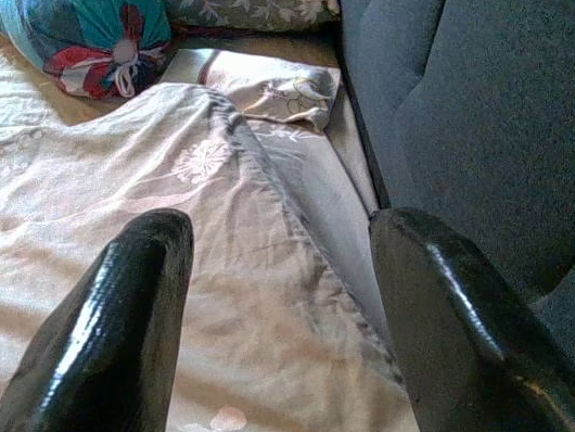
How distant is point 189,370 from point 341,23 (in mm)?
702

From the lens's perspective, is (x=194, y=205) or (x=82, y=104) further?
(x=82, y=104)

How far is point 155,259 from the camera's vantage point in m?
0.071

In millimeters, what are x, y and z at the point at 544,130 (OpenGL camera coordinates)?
(131, 43, -225)

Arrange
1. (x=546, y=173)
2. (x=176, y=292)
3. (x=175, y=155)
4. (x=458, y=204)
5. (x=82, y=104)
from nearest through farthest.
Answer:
(x=176, y=292) < (x=546, y=173) < (x=458, y=204) < (x=175, y=155) < (x=82, y=104)

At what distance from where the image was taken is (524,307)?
0.209 ft

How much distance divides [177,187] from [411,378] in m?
0.328

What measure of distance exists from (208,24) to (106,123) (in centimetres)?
45.3

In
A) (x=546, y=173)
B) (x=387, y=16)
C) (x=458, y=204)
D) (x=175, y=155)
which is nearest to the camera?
(x=546, y=173)

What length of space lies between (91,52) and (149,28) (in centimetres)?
10.0

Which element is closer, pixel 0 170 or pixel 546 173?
pixel 546 173

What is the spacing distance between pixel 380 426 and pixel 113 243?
203mm

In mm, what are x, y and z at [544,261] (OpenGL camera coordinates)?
(133, -23, -227)

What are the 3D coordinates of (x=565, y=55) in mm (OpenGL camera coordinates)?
(132, 76, -210)

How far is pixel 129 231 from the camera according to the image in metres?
0.078

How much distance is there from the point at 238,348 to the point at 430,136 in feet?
0.793

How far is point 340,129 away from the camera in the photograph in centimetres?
67.9

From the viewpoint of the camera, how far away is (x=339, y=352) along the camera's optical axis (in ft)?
0.861

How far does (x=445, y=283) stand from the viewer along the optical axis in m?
0.068

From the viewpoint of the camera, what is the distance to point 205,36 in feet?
2.794

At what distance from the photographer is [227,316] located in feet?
0.928

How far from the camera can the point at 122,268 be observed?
0.218 feet

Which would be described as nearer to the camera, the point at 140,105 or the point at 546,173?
the point at 546,173
